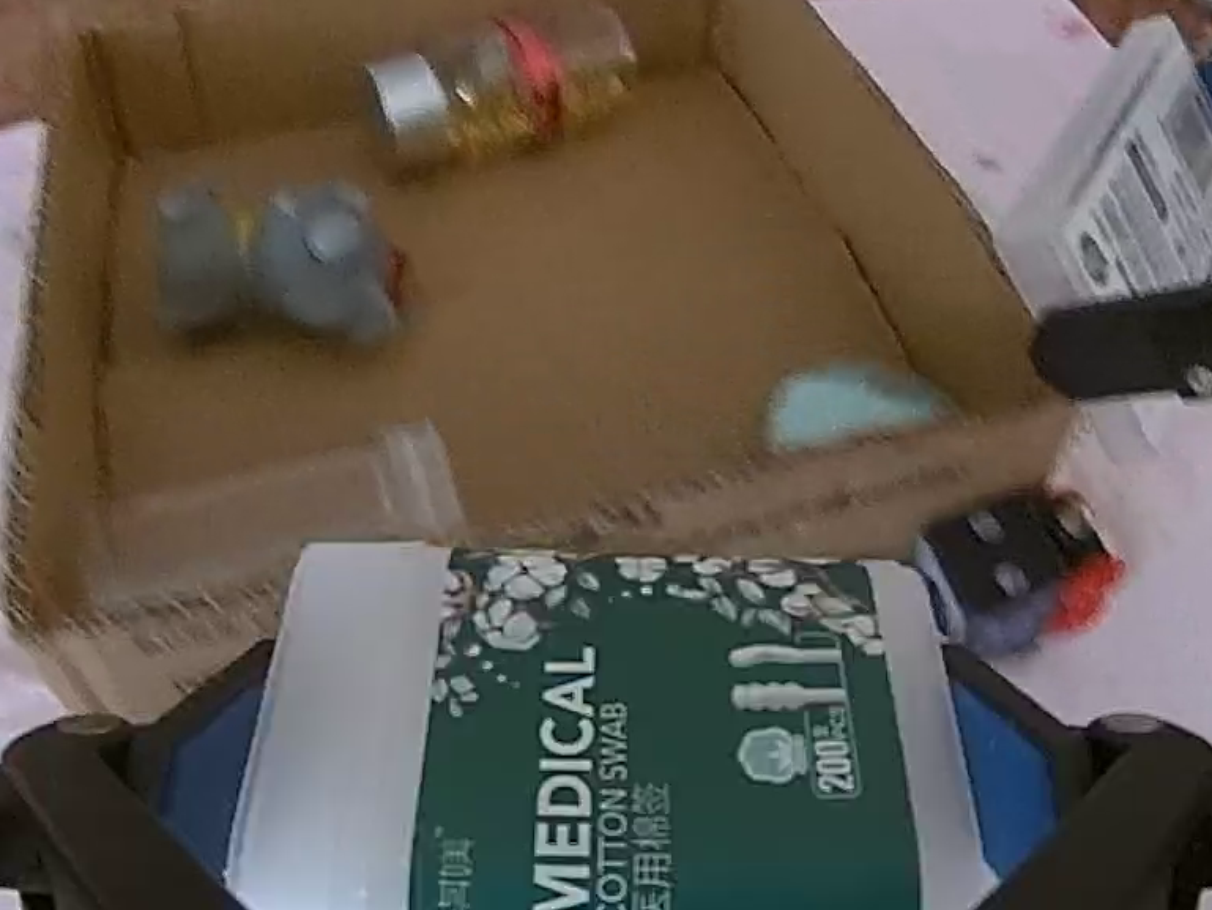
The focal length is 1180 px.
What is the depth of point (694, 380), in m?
0.343
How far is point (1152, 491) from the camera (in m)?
0.340
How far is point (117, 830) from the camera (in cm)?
7.8
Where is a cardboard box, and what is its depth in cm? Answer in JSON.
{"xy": [613, 302], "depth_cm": 36.3}
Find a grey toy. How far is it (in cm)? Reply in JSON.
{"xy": [308, 259], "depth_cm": 31.4}
